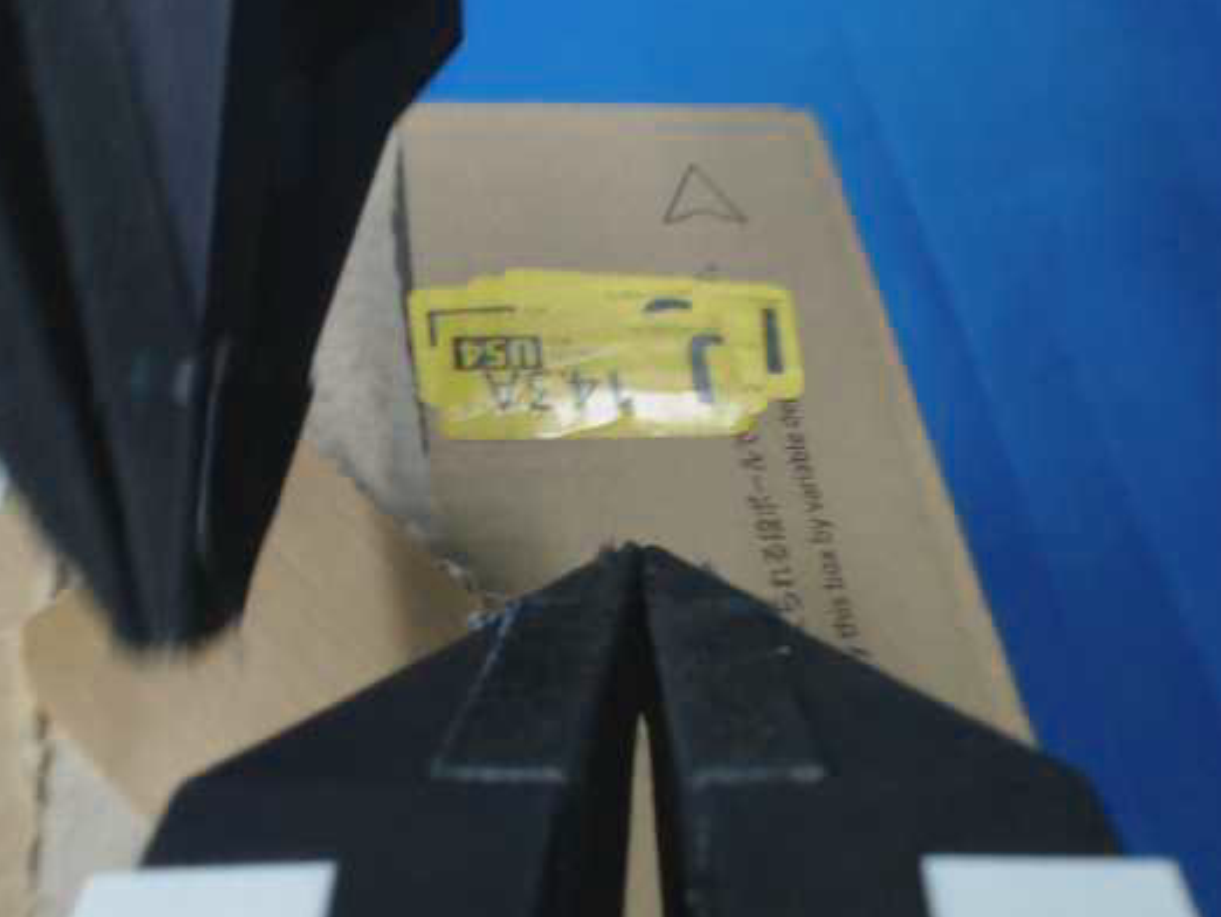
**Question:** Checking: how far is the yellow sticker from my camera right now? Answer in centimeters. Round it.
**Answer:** The camera depth at the yellow sticker is 24 cm.

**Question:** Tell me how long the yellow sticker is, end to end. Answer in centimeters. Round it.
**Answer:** Tip to tip, the yellow sticker measures about 6 cm.

